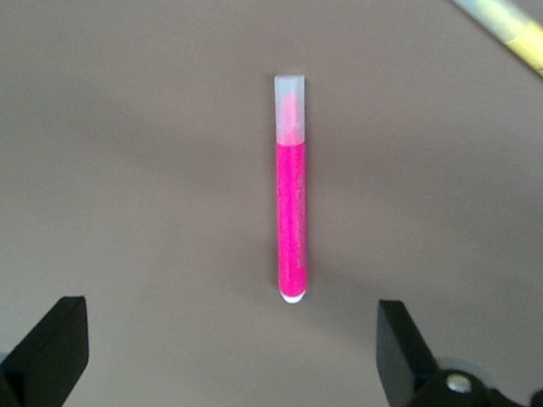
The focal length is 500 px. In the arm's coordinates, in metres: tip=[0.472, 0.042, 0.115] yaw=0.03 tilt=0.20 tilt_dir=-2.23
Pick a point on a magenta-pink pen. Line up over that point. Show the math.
Magenta-pink pen: pixel (290, 155)
Spot straight below the gripper: (275, 183)
Offset right in the picture: about 0.009 m
Offset up in the picture: about 0.020 m
Picture right, in the arm's axes = (cos(yaw), sin(yaw)) = (cos(0.03), sin(0.03)) = (1.000, 0.030)
Picture up, in the arm's axes = (-sin(yaw), cos(yaw)) = (-0.030, 1.000)
Move = offset right * picture right + offset up * picture up = 0.009 * (1.000, 0.030) + 0.020 * (-0.030, 1.000) = (0.008, 0.020) m
Target = tip + move = (0.472, 0.042) + (0.008, 0.020) = (0.480, 0.062) m
Length of the move = sqrt(0.008^2 + 0.020^2) = 0.022 m
Lined up already (within 0.02 m)? 0.022 >= 0.02, so no
